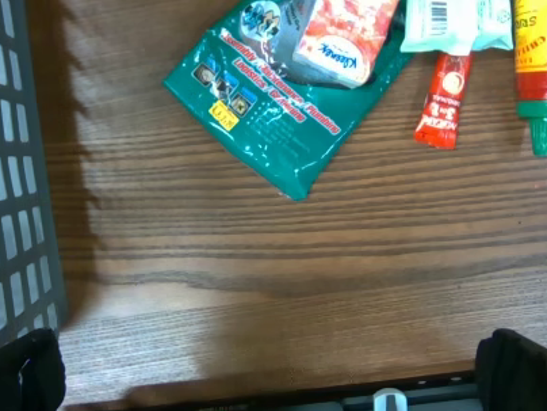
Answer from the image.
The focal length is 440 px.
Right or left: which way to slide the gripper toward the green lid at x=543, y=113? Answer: right
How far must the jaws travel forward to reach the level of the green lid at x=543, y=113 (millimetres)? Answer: roughly 247 millimetres
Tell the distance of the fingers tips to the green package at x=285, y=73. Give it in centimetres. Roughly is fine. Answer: roughly 26 centimetres
